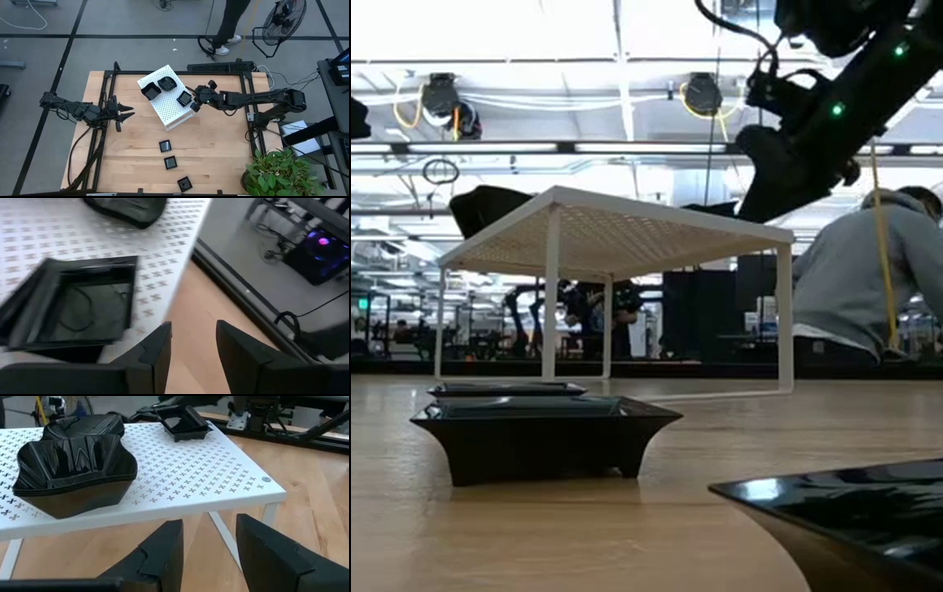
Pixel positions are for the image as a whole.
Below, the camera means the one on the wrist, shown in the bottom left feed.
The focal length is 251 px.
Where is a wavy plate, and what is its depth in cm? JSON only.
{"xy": [74, 464], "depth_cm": 23.6}
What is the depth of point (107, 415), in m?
0.332
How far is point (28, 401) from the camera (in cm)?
347.0
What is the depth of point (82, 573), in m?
0.316
